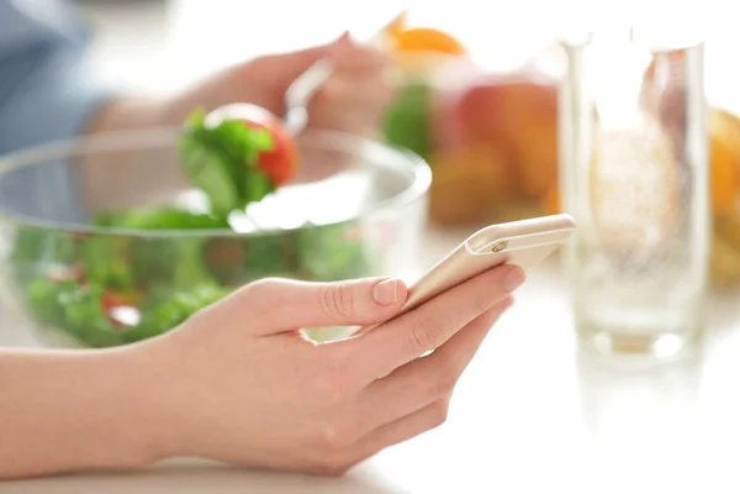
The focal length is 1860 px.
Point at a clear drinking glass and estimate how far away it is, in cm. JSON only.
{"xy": [635, 190], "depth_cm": 85.0}
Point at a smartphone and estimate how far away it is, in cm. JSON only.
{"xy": [492, 253], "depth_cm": 67.3}
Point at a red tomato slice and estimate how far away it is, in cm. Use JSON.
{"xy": [268, 121], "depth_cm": 89.5}
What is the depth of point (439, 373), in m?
0.71
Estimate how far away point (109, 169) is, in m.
0.94
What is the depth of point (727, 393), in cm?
81.9
